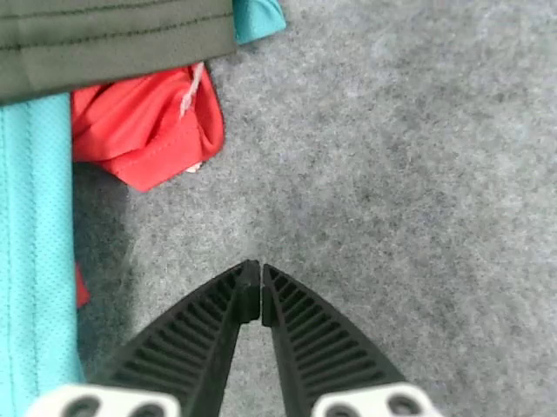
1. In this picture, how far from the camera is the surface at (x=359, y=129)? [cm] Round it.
20 cm
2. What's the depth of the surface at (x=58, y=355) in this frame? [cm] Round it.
15 cm
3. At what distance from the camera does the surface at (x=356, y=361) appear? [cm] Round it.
8 cm
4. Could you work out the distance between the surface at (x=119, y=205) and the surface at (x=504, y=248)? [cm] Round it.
19 cm
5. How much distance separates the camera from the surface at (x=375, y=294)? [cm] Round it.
19 cm
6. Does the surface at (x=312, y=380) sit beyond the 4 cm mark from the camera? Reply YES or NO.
YES
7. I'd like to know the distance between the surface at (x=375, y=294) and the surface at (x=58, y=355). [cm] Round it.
14 cm
